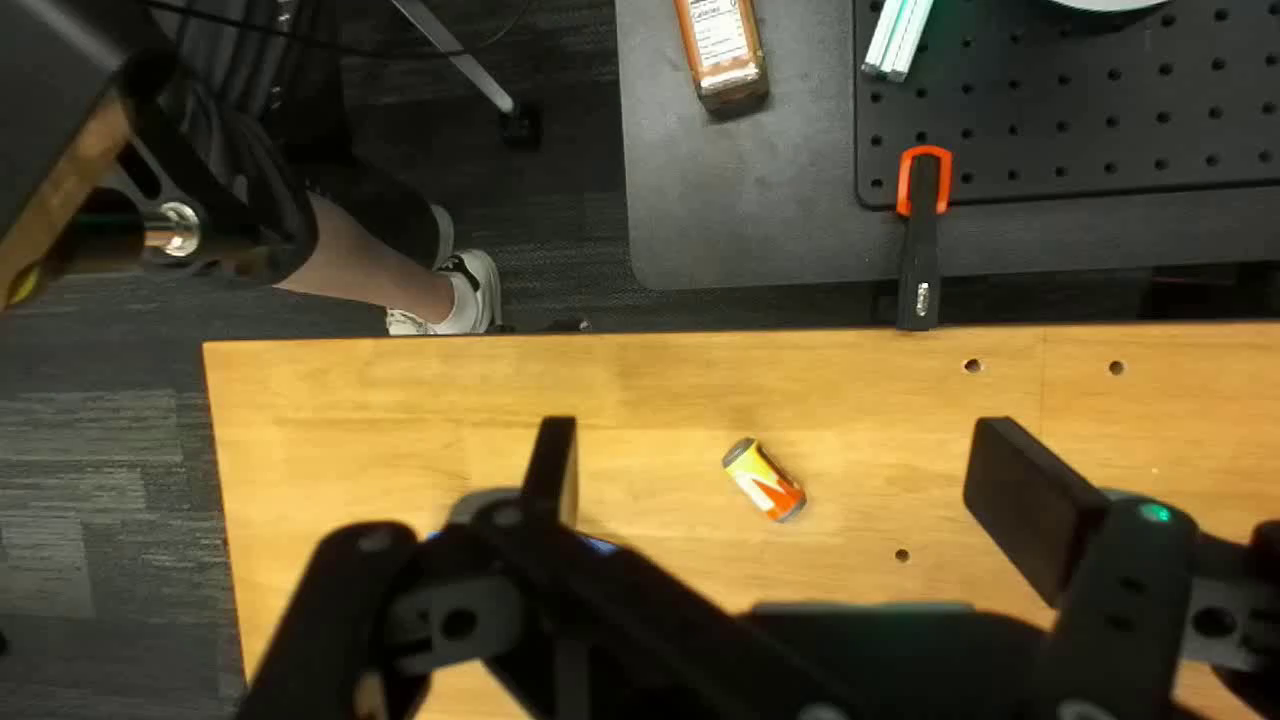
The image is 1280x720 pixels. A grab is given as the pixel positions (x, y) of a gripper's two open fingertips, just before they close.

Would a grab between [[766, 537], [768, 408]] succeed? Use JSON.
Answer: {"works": true}

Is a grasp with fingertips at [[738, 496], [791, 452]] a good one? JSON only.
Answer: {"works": true}

